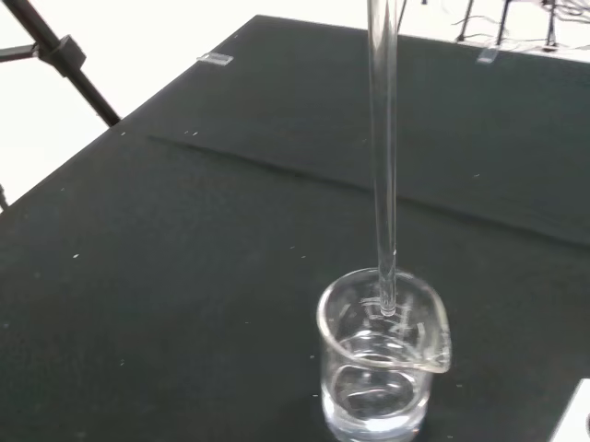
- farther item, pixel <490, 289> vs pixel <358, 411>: pixel <490, 289>
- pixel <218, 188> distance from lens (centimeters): 54
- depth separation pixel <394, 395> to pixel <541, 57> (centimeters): 38
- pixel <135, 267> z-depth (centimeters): 47
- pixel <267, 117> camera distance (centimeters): 63
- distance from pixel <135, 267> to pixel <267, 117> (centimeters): 25
